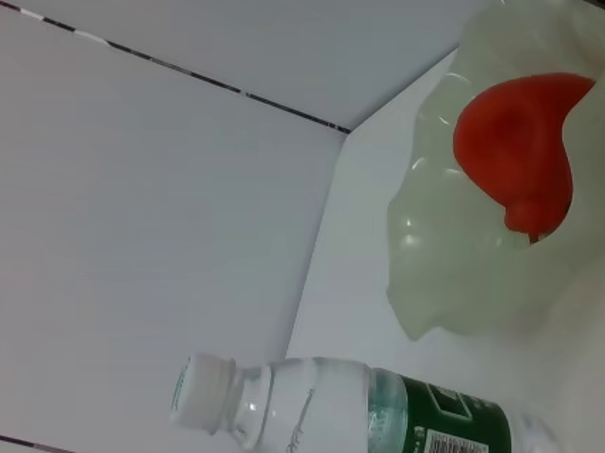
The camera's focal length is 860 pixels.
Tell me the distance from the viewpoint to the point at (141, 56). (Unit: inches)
36 in
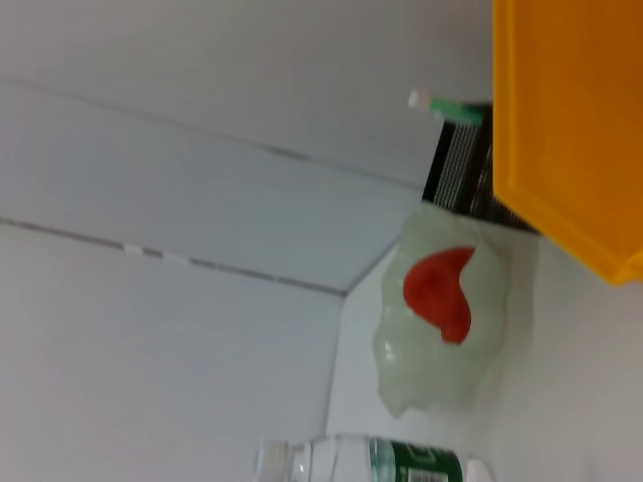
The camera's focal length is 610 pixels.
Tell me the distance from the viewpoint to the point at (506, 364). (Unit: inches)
19 in
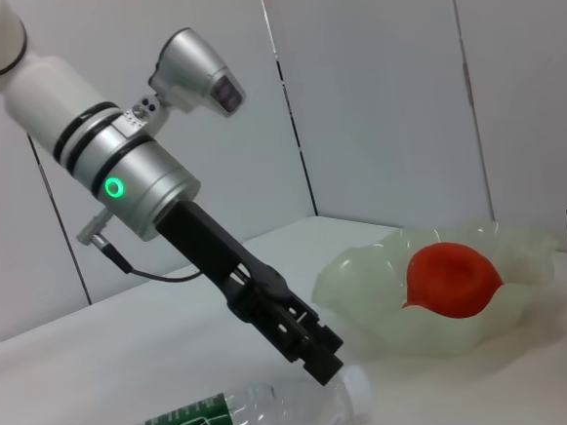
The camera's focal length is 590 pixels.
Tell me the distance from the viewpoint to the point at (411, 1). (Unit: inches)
27 in
